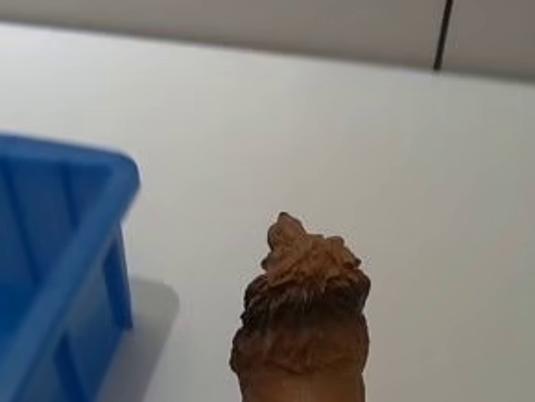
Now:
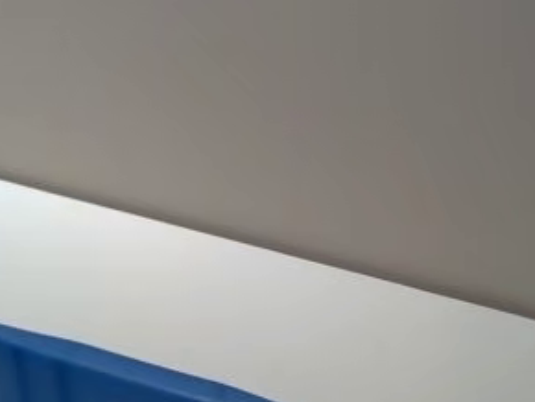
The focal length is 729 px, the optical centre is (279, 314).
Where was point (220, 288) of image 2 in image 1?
[46, 78]
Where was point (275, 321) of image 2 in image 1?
[110, 103]
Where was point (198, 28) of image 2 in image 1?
out of view
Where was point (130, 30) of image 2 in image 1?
out of view
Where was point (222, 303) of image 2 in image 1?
[49, 92]
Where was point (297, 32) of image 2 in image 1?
out of view
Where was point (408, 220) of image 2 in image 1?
out of view
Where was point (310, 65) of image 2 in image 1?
out of view
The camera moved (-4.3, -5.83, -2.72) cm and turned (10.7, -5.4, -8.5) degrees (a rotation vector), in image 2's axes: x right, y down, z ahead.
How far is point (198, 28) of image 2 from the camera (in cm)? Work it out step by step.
Match in image 1: out of view, so can't triangulate
Depth ≈ 48.9 cm
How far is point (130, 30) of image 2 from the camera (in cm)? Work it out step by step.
Match in image 1: out of view, so can't triangulate
Depth ≈ 50.7 cm
